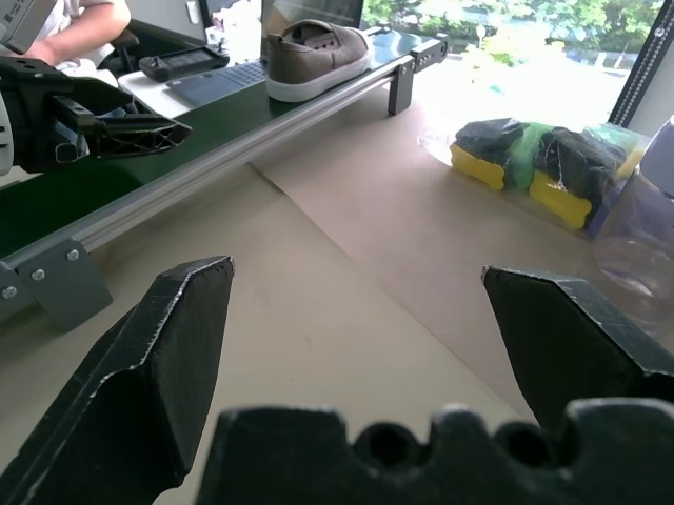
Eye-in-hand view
In terms of distance to the camera, between point <65, 335> and point <393, 255> the larger belongs to point <393, 255>.
In terms of distance to the camera, between point <318, 62> and point <72, 331> the larger belongs to point <318, 62>.
In terms of distance to the camera, between point <212, 228> and point <74, 97> the larger belongs to point <212, 228>.
From the viewpoint of this photo, point <230, 246> is 342 millimeters away.
The distance of point <74, 97> from point <318, 62> is about 202 millimeters.
From point <65, 335> to point <393, 255> it is 242 millimeters.
